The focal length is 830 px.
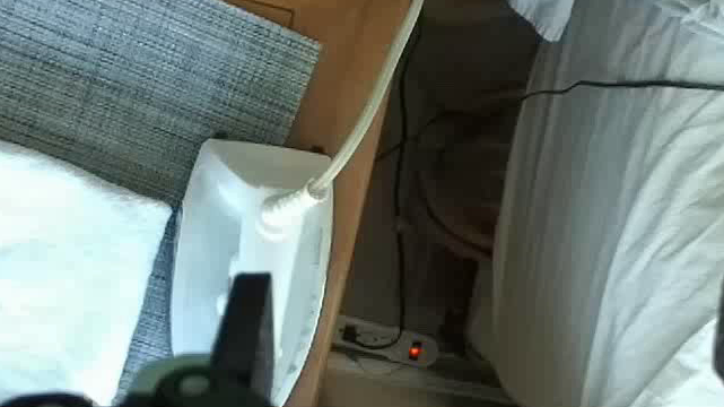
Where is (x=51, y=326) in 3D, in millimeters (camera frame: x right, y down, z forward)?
(-221, 87, 584)

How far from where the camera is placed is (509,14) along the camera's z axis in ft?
3.392

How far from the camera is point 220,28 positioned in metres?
0.606

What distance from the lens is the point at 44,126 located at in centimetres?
59.1

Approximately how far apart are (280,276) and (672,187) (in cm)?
38.6

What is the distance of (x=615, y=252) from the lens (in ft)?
2.449

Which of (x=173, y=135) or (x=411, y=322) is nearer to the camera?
(x=173, y=135)

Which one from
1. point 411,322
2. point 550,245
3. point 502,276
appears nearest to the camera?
point 550,245

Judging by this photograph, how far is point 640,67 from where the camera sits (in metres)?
0.762

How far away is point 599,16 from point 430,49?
0.337 metres

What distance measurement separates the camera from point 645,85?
751mm

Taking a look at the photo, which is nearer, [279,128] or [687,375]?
[279,128]

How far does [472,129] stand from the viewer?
3.768 ft

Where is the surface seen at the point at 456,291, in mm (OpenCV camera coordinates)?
(142, 132, 1251)

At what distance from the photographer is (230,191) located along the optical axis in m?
0.517

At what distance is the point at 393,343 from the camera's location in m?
1.237

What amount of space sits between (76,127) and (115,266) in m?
0.107

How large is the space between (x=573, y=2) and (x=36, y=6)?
0.517m

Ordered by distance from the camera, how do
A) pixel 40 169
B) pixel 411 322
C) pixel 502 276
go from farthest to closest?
pixel 411 322 → pixel 502 276 → pixel 40 169

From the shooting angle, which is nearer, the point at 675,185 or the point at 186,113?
the point at 186,113

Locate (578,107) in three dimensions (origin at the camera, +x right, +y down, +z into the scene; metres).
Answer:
(0.218, -0.096, 0.839)

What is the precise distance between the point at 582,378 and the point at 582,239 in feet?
0.427

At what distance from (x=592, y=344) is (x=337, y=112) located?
328 mm
